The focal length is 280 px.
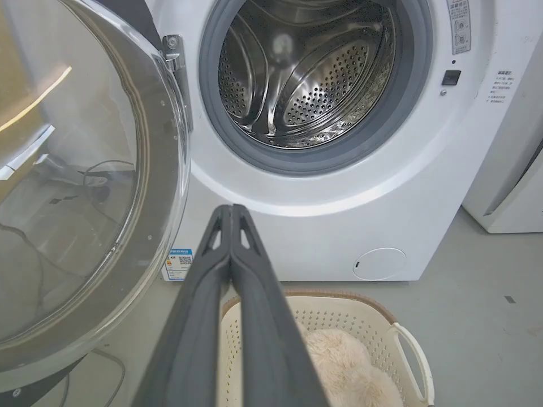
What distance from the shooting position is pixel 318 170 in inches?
20.30

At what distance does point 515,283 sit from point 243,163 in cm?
75.5

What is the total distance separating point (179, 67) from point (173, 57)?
0.01 m

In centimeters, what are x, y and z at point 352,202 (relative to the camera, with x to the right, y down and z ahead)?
(15.2, -0.1, 54.9)

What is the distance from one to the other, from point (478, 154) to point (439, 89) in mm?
139

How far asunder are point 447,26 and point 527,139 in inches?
20.56

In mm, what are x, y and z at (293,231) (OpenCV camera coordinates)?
(43, 58, 576)

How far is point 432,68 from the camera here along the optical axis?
424 millimetres

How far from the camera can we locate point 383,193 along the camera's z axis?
1.751 ft

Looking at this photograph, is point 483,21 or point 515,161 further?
point 515,161

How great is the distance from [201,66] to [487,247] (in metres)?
0.90

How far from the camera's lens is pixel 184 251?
0.59 meters

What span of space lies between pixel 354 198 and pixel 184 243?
0.36 m

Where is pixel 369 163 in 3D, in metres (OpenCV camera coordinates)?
(0.173, -0.072, 0.514)

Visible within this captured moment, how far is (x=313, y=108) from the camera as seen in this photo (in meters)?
0.78

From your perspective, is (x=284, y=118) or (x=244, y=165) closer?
(x=244, y=165)

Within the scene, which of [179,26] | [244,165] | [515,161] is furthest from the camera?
[515,161]

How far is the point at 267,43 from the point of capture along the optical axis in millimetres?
711

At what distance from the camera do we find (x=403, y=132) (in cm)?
48.4

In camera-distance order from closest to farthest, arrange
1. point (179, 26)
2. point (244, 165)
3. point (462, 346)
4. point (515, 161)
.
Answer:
point (179, 26) → point (244, 165) → point (462, 346) → point (515, 161)

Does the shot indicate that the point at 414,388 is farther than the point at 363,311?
No

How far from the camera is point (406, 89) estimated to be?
440mm

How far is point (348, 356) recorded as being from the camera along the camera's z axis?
0.38m
